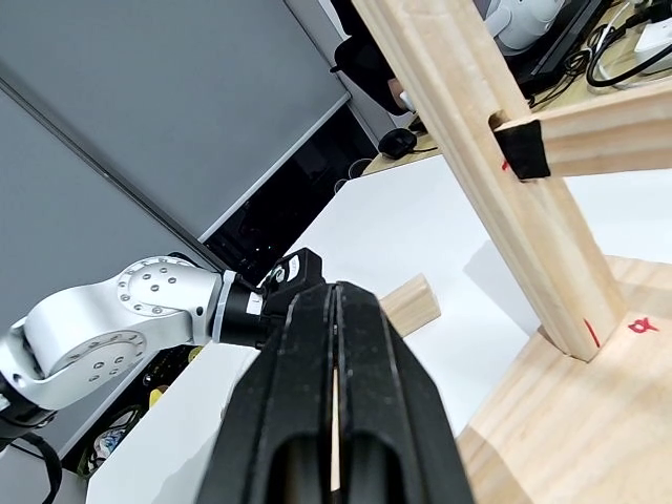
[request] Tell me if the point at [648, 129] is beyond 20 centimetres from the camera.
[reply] No.
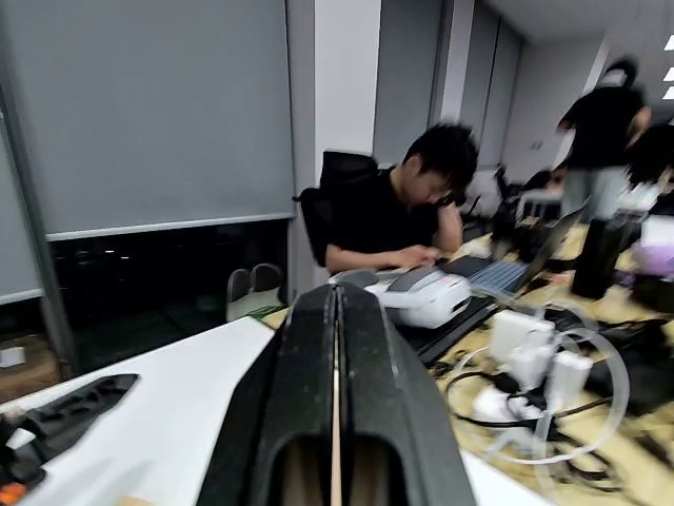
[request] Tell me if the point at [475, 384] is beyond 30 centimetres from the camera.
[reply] Yes.
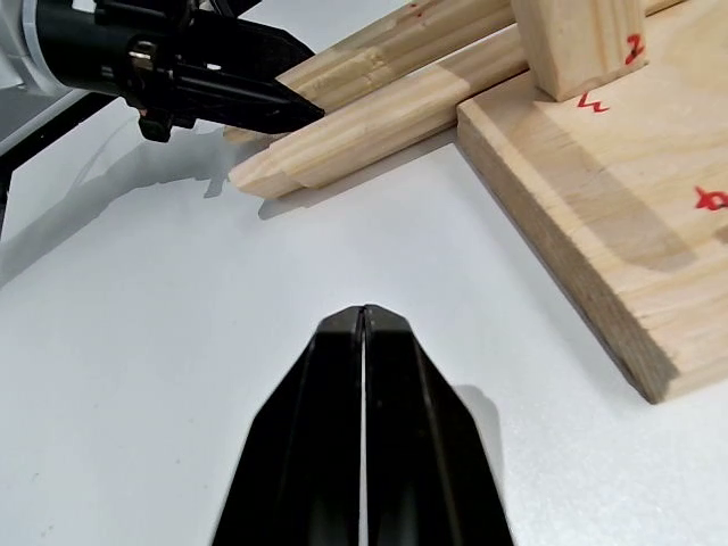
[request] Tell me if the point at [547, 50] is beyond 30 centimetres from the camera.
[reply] No.
